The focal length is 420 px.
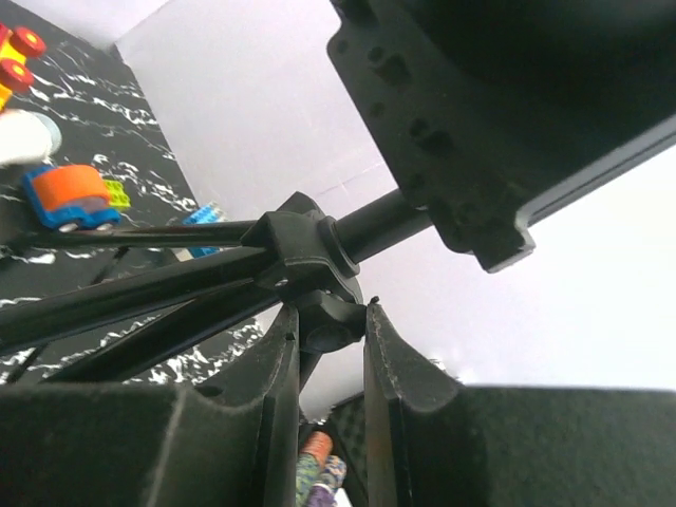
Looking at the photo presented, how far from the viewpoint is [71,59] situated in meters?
0.561

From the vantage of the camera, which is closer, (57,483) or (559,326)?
(57,483)

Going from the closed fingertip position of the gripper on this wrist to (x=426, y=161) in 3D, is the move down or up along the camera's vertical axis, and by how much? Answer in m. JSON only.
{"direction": "up", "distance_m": 0.039}

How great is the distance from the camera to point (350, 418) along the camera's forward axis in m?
0.664

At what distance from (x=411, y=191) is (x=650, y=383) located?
2.366 ft

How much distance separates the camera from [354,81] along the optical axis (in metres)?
0.095

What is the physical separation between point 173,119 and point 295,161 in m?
0.229

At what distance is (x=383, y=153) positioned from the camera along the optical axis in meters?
0.092

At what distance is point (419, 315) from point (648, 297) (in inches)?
13.19

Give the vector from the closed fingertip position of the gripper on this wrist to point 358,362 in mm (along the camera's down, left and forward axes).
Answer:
(154, -35, 537)

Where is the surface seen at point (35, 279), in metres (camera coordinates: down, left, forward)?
(0.019, 0.263, 0.356)

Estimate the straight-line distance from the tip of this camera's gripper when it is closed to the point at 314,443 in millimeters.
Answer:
507

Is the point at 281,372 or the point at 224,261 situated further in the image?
the point at 224,261

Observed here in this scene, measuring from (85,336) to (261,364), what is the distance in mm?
361

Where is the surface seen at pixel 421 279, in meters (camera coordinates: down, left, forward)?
(0.035, -0.133, 0.662)

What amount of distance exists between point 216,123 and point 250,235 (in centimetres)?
62.0

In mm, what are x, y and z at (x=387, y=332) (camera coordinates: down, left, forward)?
(20, -13, 112)

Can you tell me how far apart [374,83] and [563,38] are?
0.129ft

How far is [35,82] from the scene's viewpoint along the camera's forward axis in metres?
0.475

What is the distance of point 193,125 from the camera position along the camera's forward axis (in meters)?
0.705

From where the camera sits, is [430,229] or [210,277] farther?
[430,229]

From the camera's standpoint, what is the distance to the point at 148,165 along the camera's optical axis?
617mm

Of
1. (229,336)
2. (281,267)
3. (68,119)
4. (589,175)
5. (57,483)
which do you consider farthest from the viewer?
(229,336)

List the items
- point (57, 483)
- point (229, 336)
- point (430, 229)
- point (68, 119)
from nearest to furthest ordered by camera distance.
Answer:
point (57, 483) → point (68, 119) → point (229, 336) → point (430, 229)

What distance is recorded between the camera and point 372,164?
0.663m

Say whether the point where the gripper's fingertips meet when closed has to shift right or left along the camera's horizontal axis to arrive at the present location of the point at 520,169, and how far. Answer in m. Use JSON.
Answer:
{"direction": "right", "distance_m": 0.033}

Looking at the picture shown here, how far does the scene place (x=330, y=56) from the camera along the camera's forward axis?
3.94 inches
